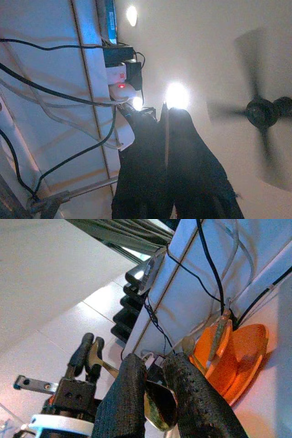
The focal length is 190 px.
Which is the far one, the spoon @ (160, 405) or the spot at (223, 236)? the spot at (223, 236)
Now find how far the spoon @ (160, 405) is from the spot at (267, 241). 39.9 cm
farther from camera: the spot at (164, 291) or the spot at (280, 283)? the spot at (164, 291)
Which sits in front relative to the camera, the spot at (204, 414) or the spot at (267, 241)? the spot at (204, 414)
